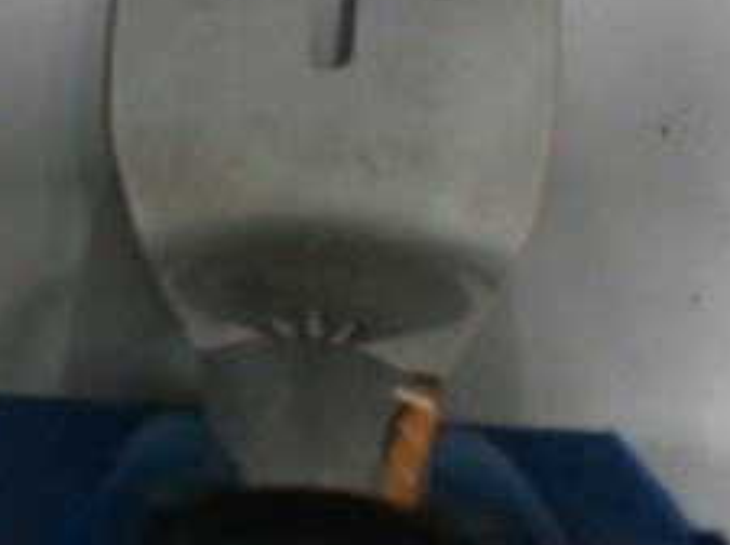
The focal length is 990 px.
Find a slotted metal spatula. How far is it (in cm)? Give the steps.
Position in the image: (339, 34)
Opposite edges: (118, 154), (546, 154)
Apparent size = 546 - 118 = 428 px
True size: about 3.7 cm
Distance = focal length * true size / apparent size = 990 * 3.7 / 428 = 8.6 cm
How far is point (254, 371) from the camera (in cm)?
7.4
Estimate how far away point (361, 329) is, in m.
0.078
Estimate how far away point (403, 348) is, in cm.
7.8
